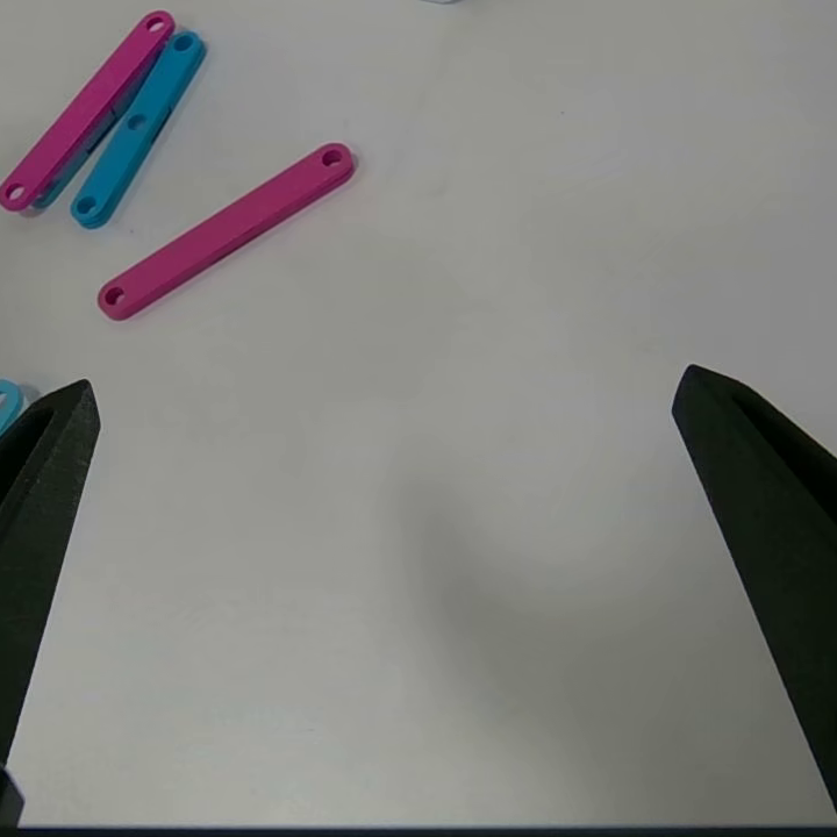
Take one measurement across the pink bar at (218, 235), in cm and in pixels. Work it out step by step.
True size ≈ 12.8 cm
Endpoints: (102, 309), (351, 153)
Apparent size = √((351 − 102)² + (309 − 153)²) = 294 px
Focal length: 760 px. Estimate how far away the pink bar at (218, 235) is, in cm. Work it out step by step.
Distance = focal length × true size ÷ apparent size = 760 × 12.8 ÷ 294 = 33.1 cm
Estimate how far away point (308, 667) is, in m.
0.257
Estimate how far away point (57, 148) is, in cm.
36.3
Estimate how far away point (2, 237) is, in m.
0.367
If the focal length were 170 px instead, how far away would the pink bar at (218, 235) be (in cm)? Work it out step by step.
Distance = focal length × true size ÷ apparent size = 170 × 12.8 ÷ 294 = 7.4 cm
